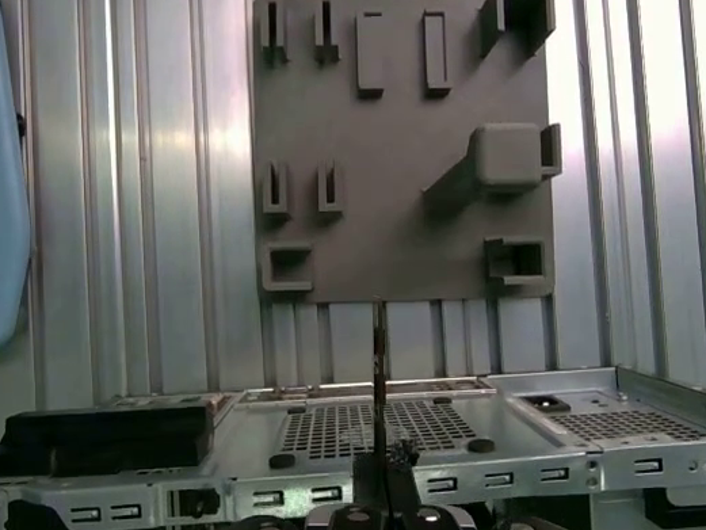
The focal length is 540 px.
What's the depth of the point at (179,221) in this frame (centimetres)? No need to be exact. 37cm
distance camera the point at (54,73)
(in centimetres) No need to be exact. 37cm
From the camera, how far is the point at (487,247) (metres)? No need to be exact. 0.37m
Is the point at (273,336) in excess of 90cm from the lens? No
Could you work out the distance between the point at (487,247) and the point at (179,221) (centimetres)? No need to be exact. 21cm
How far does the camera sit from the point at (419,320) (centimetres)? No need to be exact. 38cm
